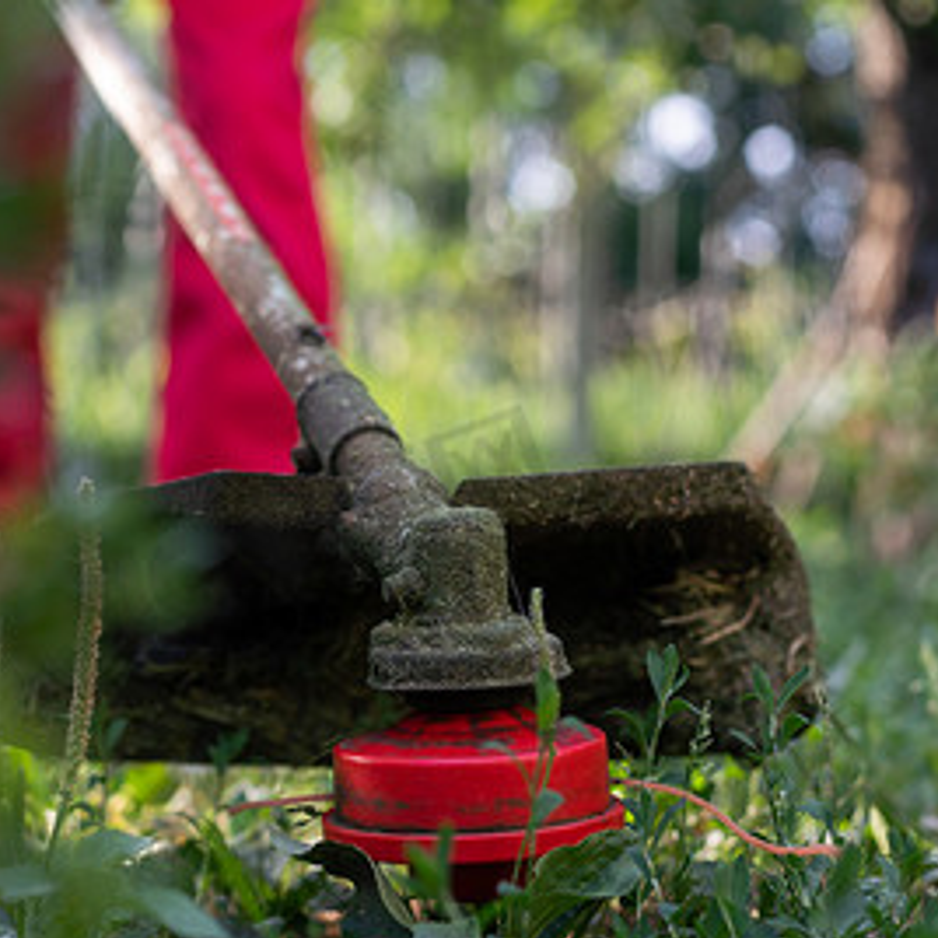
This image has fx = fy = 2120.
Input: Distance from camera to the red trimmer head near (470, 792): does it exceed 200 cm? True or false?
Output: false
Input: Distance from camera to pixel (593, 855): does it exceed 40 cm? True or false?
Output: true
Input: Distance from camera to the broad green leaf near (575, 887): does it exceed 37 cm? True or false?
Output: true
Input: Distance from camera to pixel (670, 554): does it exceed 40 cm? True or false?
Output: true
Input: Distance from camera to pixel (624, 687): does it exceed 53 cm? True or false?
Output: true
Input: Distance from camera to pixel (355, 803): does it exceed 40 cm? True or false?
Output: true
